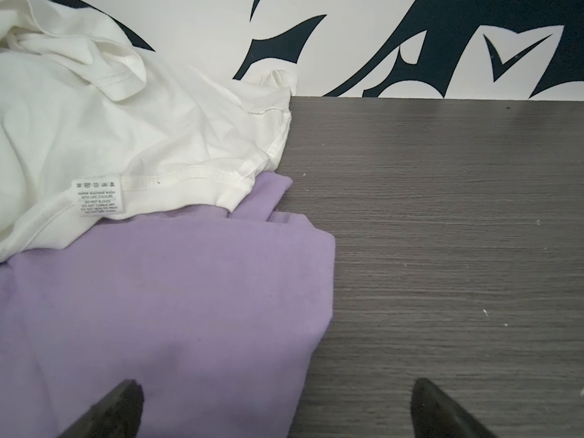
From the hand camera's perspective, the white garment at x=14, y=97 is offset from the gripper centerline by 8.3 centimeters up.
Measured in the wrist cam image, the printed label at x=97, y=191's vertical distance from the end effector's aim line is 2.9 centimeters up.
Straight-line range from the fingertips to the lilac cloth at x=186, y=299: 7.9 centimeters.
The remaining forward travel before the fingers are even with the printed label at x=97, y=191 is 12.5 centimeters.
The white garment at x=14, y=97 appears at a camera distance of 20.5 centimeters.
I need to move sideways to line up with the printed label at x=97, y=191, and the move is 11.9 centimeters to the left.
